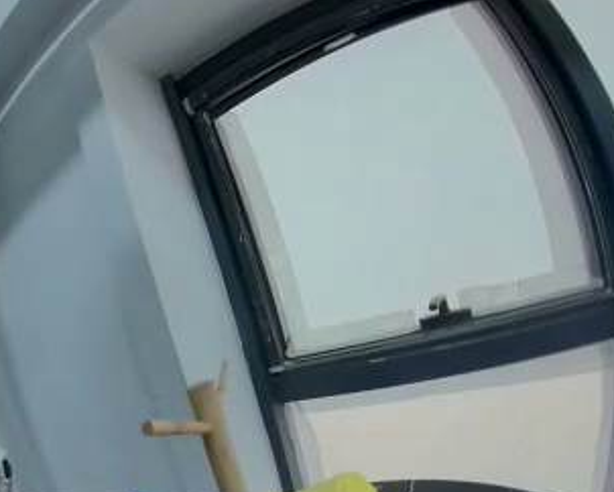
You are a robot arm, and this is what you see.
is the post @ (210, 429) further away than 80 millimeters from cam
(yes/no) Yes
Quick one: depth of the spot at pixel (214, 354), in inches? Approximately 22.9 inches
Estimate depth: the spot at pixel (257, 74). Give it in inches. Approximately 31.3 inches
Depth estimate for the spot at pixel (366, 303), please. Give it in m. Approximately 0.787 meters
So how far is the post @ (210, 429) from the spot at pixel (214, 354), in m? Approximately 0.441 meters
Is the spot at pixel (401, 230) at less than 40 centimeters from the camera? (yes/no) No
